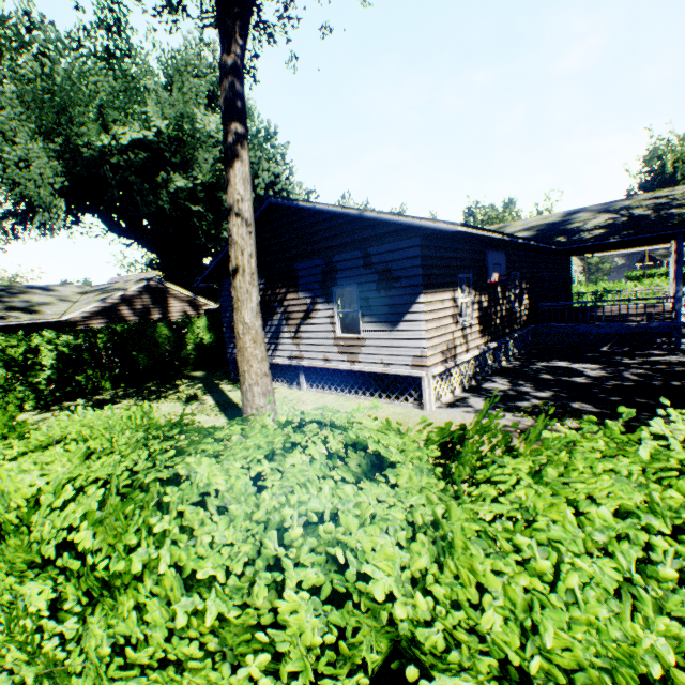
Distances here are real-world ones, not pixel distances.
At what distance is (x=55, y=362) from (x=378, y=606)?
17.1 metres

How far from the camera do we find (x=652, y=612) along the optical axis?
1.28 metres

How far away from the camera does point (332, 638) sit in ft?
4.96

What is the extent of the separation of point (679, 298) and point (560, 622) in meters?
16.6

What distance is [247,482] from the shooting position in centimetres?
186

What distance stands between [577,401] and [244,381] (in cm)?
833

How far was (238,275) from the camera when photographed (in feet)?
25.7

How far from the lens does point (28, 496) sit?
2.05 metres

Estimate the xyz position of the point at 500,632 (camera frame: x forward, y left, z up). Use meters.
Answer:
(1.21, -0.56, -1.03)

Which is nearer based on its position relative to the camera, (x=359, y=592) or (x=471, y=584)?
(x=471, y=584)

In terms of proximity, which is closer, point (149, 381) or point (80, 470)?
point (80, 470)

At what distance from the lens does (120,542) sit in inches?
74.4

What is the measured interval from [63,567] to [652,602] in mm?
3390

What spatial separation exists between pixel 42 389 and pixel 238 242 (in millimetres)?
11624

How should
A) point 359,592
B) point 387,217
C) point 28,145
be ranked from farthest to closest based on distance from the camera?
point 28,145
point 387,217
point 359,592

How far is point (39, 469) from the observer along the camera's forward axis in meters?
2.76

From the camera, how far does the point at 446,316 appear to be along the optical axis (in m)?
9.64

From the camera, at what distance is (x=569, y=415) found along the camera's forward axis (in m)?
7.74

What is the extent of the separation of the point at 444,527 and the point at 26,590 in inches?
108

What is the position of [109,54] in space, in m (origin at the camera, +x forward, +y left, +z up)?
(13.02, 8.85, 10.97)

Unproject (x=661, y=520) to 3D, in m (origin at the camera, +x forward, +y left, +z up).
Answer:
(1.38, -1.29, -0.72)

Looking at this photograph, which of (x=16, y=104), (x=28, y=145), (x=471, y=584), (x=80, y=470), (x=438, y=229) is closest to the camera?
(x=471, y=584)

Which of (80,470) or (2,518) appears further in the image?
(80,470)
